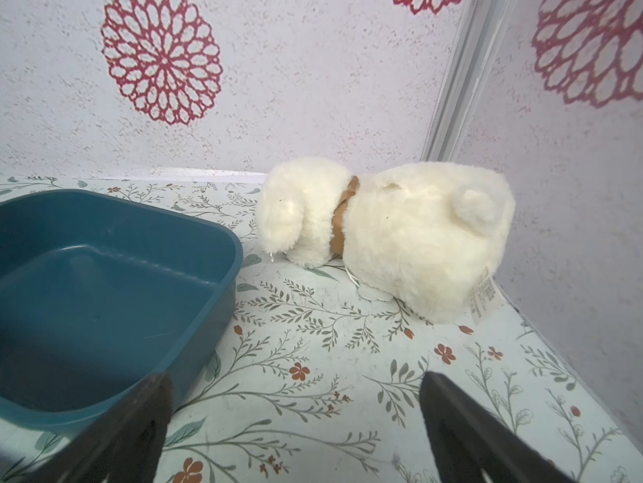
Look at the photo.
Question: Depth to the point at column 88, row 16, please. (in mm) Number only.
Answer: 340

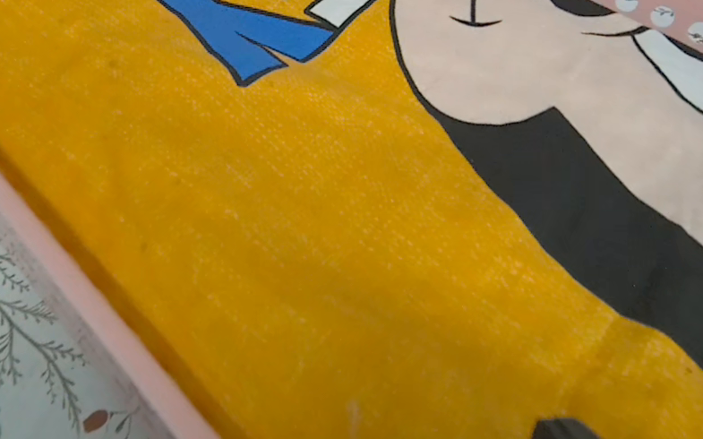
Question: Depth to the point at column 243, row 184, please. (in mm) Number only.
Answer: 163

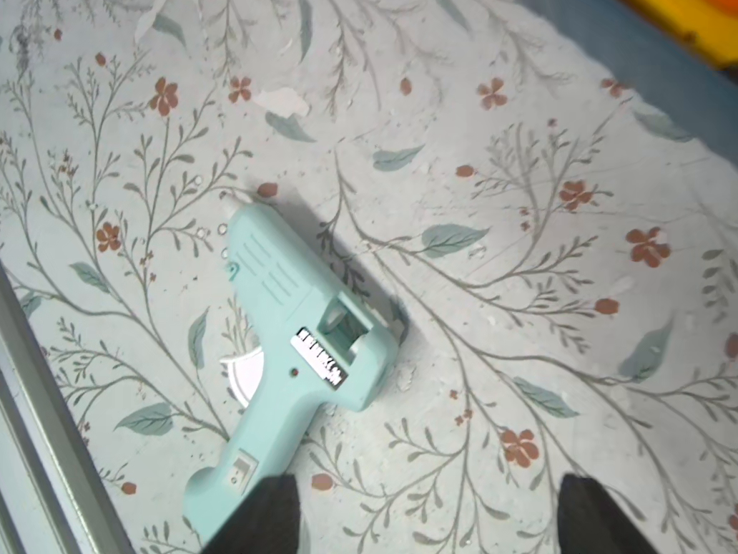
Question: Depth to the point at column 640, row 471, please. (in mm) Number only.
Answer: 190

